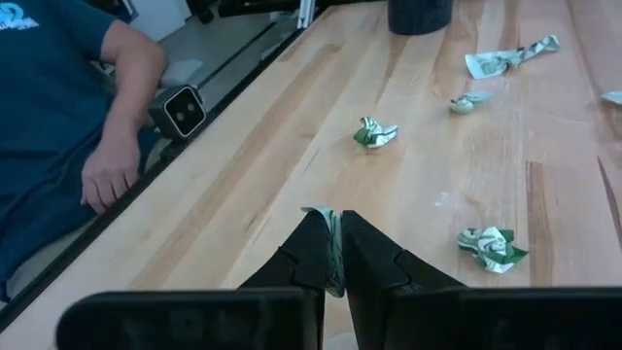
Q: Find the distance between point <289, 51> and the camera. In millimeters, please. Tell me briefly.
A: It's roughly 495 mm from the lens.
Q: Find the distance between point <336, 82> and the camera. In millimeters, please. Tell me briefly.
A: It's roughly 389 mm from the lens.
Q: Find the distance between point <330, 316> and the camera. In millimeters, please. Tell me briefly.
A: It's roughly 191 mm from the lens.
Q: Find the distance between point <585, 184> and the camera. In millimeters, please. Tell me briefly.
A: It's roughly 211 mm from the lens.
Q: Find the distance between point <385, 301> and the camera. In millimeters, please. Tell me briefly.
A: It's roughly 62 mm from the lens.
